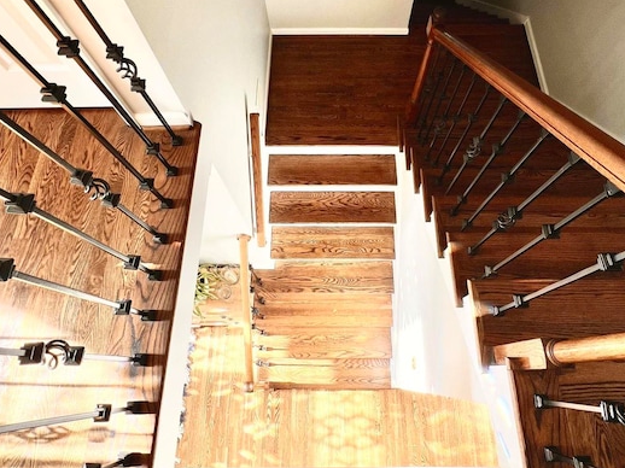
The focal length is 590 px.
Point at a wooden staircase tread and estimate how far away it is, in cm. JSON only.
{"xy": [332, 169], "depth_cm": 379.7}
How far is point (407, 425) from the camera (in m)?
3.18
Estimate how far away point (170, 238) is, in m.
1.98
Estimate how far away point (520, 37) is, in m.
4.07
